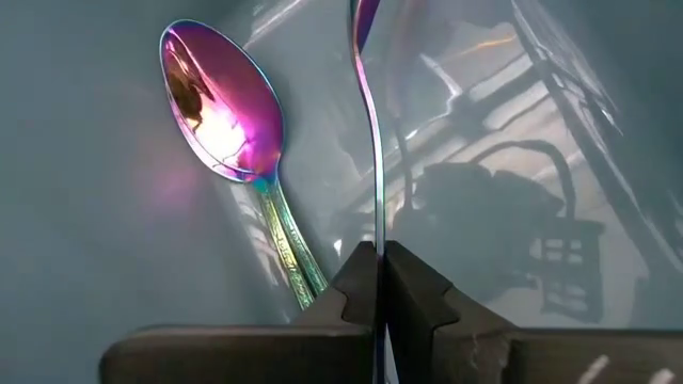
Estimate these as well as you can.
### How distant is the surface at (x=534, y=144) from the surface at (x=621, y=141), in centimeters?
roughly 5.1 cm

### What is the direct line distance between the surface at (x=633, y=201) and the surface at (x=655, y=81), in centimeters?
roughly 7.0 cm

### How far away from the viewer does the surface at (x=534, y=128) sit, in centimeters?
roughly 18.2 cm

